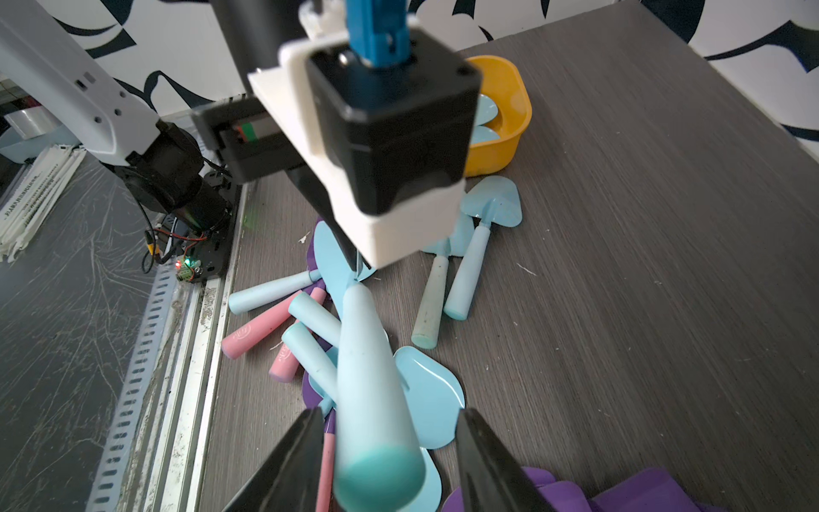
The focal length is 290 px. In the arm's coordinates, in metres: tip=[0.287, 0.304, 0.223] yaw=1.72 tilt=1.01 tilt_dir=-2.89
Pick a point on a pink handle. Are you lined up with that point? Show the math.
Pink handle: at (286, 365)
Spot straight below the gripper: (396, 421)
Offset right in the picture ~ -0.146 m
Offset up in the picture ~ 0.058 m
Picture right, in the arm's axes = (cos(yaw), sin(yaw)) = (cos(1.72), sin(1.72)) = (-0.149, 0.989)
Picture up, in the arm's axes = (-sin(yaw), cos(yaw)) = (-0.989, -0.149)
Move = offset right * picture right + offset up * picture up = -0.146 * (-0.149, 0.989) + 0.058 * (-0.989, -0.149) = (-0.036, -0.153) m
Target = tip + move = (0.287, 0.304) + (-0.036, -0.153) = (0.251, 0.151) m
Distance to move = sqrt((-0.036)**2 + (-0.153)**2) = 0.157 m
Lined up (within 0.02 m)? 0.157 >= 0.02, so no
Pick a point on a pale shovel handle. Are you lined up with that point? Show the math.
Pale shovel handle: at (428, 321)
Spot straight below the gripper: (396, 421)
Offset right in the picture ~ 0.003 m
Offset up in the picture ~ 0.091 m
Picture right, in the arm's axes = (cos(yaw), sin(yaw)) = (cos(1.72), sin(1.72)) = (-0.149, 0.989)
Picture up, in the arm's axes = (-sin(yaw), cos(yaw)) = (-0.989, -0.149)
Move = offset right * picture right + offset up * picture up = 0.003 * (-0.149, 0.989) + 0.091 * (-0.989, -0.149) = (-0.090, -0.011) m
Target = tip + move = (0.287, 0.304) + (-0.090, -0.011) = (0.197, 0.293) m
Distance to move = sqrt((-0.090)**2 + (-0.011)**2) = 0.091 m
Lined up (within 0.02 m)? 0.091 >= 0.02, so no
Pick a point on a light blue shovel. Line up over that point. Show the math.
Light blue shovel: at (490, 201)
Spot straight below the gripper: (396, 421)
Offset right in the picture ~ 0.084 m
Offset up in the picture ~ 0.223 m
Picture right, in the arm's axes = (cos(yaw), sin(yaw)) = (cos(1.72), sin(1.72)) = (-0.149, 0.989)
Picture up, in the arm's axes = (-sin(yaw), cos(yaw)) = (-0.989, -0.149)
Move = offset right * picture right + offset up * picture up = 0.084 * (-0.149, 0.989) + 0.223 * (-0.989, -0.149) = (-0.233, 0.050) m
Target = tip + move = (0.287, 0.304) + (-0.233, 0.050) = (0.054, 0.354) m
Distance to move = sqrt((-0.233)**2 + 0.050**2) = 0.238 m
Already lined up (within 0.02 m)? 0.238 >= 0.02, so no
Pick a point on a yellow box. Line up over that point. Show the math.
Yellow box: at (490, 155)
Spot straight below the gripper: (396, 421)
Offset right in the picture ~ 0.091 m
Offset up in the picture ~ 0.278 m
Picture right, in the arm's axes = (cos(yaw), sin(yaw)) = (cos(1.72), sin(1.72)) = (-0.149, 0.989)
Picture up, in the arm's axes = (-sin(yaw), cos(yaw)) = (-0.989, -0.149)
Move = offset right * picture right + offset up * picture up = 0.091 * (-0.149, 0.989) + 0.278 * (-0.989, -0.149) = (-0.289, 0.049) m
Target = tip + move = (0.287, 0.304) + (-0.289, 0.049) = (-0.002, 0.353) m
Distance to move = sqrt((-0.289)**2 + 0.049**2) = 0.293 m
Already lined up (within 0.02 m)? 0.293 >= 0.02, so no
